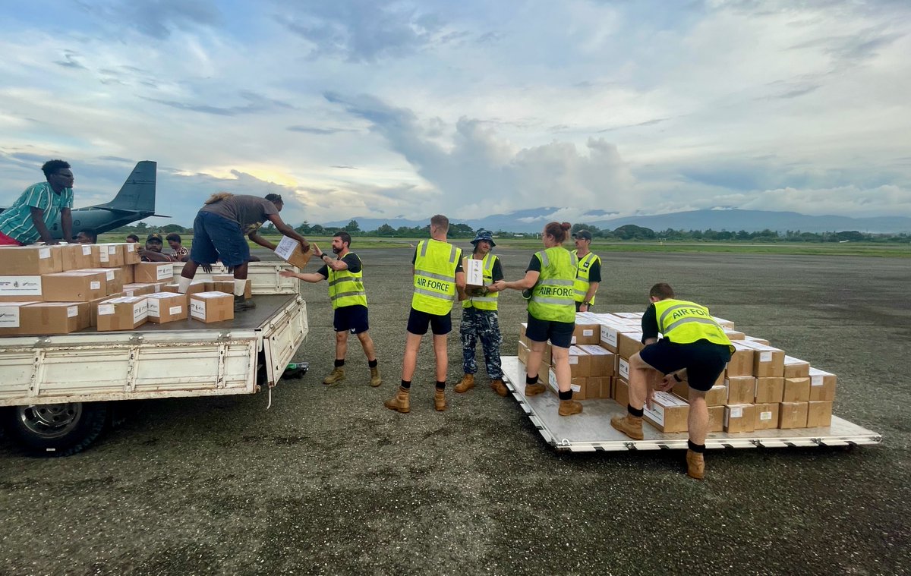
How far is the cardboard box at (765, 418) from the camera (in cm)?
444.1
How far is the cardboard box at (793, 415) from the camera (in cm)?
447.3
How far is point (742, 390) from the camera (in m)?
4.398
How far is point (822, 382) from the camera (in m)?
4.488
